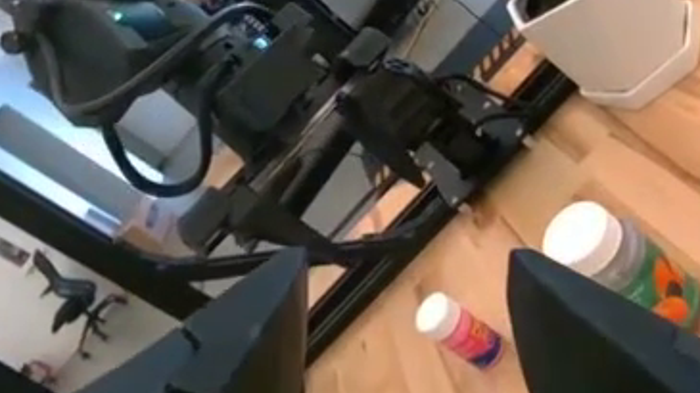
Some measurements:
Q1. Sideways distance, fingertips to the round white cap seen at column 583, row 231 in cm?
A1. Right by 13.8 cm

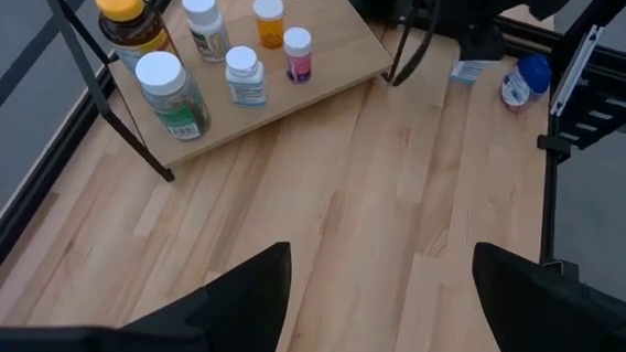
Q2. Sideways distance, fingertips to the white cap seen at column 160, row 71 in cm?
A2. Left by 23.4 cm

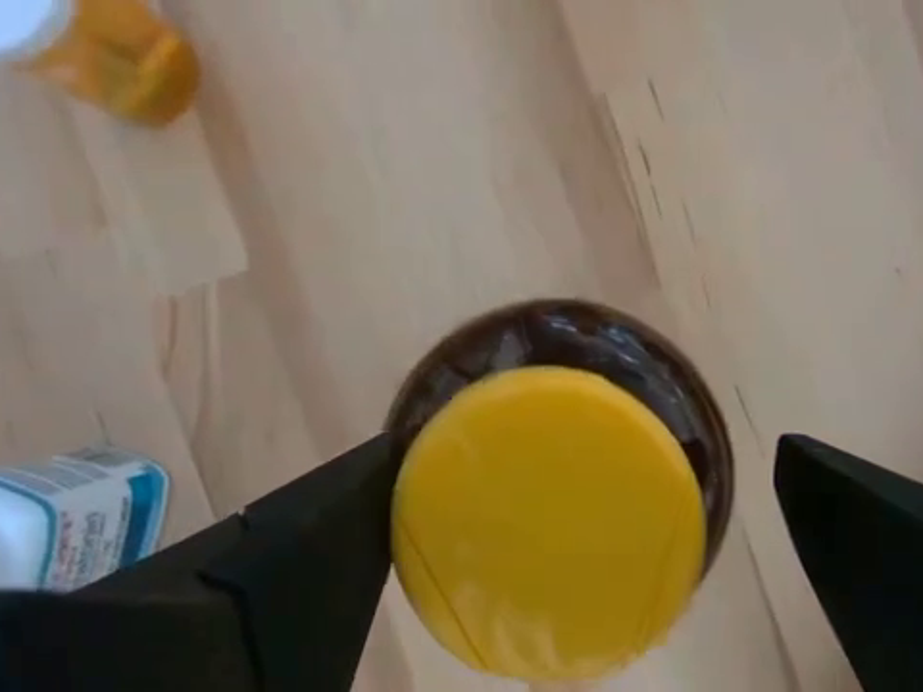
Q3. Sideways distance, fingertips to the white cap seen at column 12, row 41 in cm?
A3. Left by 15.2 cm

